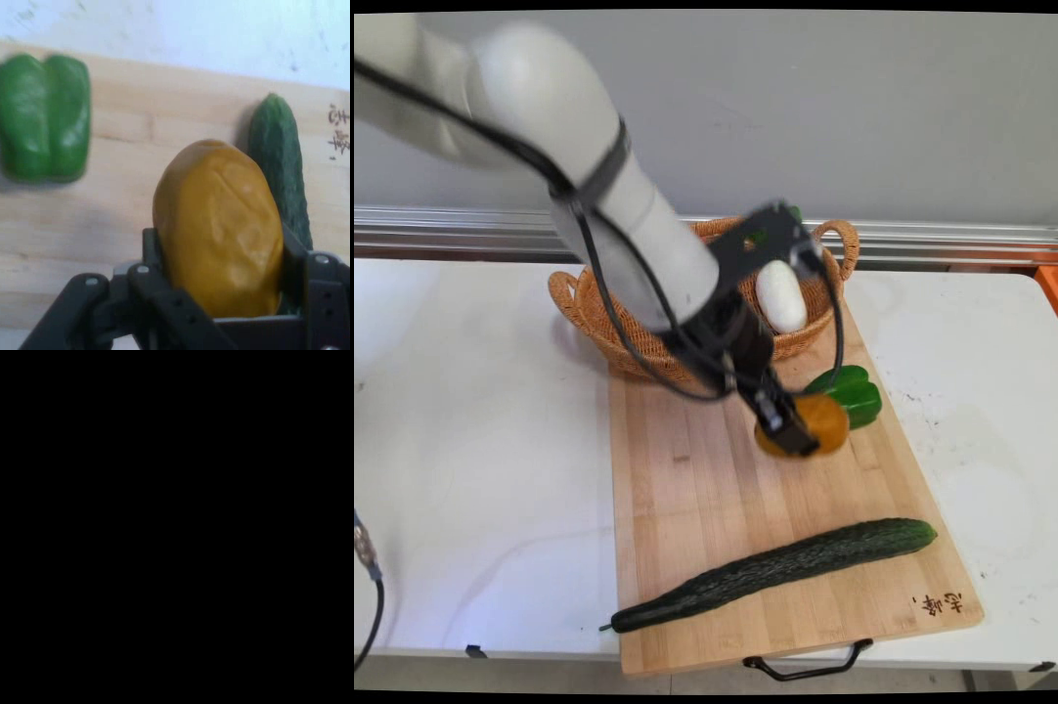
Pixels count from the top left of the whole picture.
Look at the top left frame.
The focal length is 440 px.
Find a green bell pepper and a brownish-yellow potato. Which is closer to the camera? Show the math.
Green bell pepper: at (44, 117), depth ≈ 28.3 cm
Brownish-yellow potato: at (218, 226), depth ≈ 15.0 cm
Comparison: 15.0 < 28.3
Closer: brownish-yellow potato
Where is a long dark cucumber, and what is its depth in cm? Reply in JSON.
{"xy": [279, 167], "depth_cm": 31.7}
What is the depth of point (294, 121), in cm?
33.5
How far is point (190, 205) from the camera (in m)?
0.16
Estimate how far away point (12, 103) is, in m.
0.28
